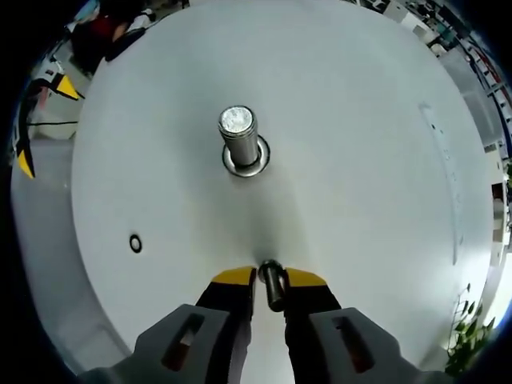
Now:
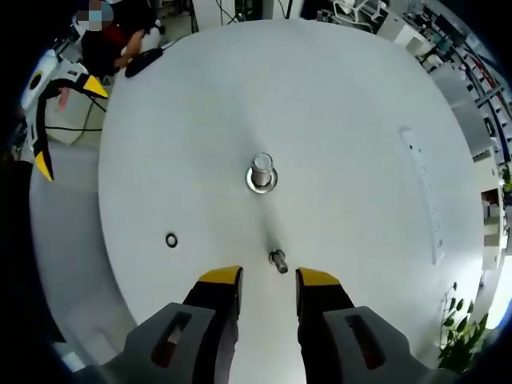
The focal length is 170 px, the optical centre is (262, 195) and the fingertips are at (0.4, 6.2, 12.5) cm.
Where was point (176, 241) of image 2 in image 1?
[140, 245]
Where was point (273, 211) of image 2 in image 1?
[265, 203]
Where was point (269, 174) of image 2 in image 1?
[254, 146]
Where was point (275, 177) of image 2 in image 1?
[266, 153]
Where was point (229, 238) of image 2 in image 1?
[204, 240]
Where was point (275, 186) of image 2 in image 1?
[267, 166]
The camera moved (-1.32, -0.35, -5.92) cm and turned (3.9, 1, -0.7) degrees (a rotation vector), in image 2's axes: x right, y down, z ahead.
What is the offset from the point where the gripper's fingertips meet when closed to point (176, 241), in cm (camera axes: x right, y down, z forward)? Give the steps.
In image 1: (140, 245)
Lens distortion: too large to triangulate
Depth ≈ 19.1 cm
Right of the camera ≈ -10.9 cm
Down from the camera ≈ 5.9 cm
Offset = (right, down, depth) − fingertips = (-10.9, 5.9, 19.1) − (0.4, 6.2, 12.5) = (-11.3, -0.3, 6.6) cm
Between the fingers? no
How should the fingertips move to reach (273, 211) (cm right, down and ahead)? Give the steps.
In image 1: (265, 203)
Lens distortion: small
Without the rotation = (265, 203) rotated by (-3.9, -1, 0.7) degrees = (262, 215)
Shift in x = 262 − 273 = -11 px
Pixels from centre = 262 − 262 = 0 px
Depth = (focal length × move right − pixels from centre × move ahead) / shift = (170 × (-1.32) − 0 × (-5.92)) / (-11) = (-224.4 − 0) / (-11) = -224.4 / (-11) = 20.4 cm
Right of the camera = (x − centre x) × depth / focal length = (273 − 262) × 20.4 / 170 = 1.3 cm
Down from the camera = (y − centre y) × depth / focal length = (211 − 195) × 20.4 / 170 = 1.9 cm
Offset = (right, down, depth) − fingertips = (1.3, 1.9, 20.4) − (0.4, 6.2, 12.5) = (0.9, -4.3, 7.9) cm
Between the fingers? no
